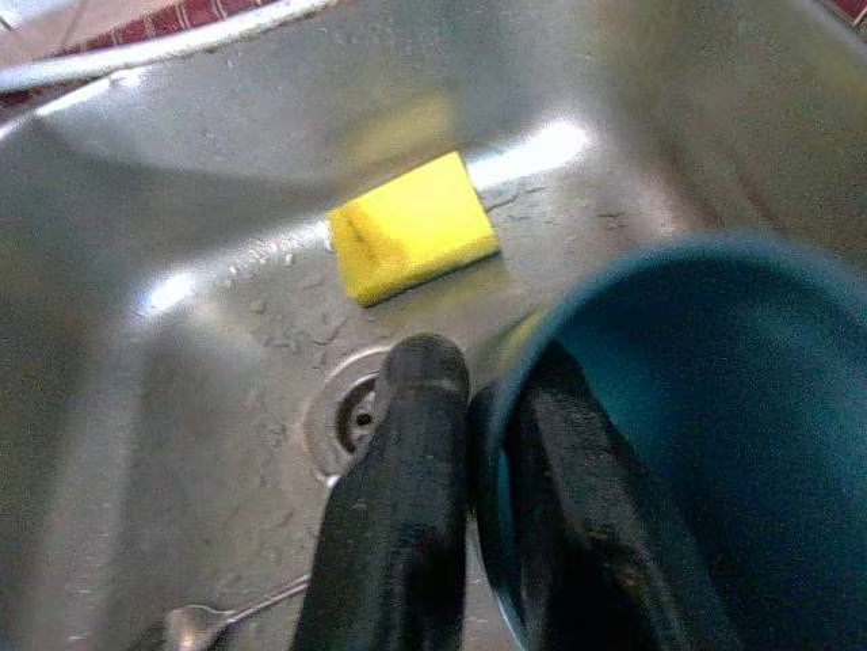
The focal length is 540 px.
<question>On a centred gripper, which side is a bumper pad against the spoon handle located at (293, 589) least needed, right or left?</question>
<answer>right</answer>
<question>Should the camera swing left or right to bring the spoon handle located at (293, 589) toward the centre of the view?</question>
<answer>left</answer>
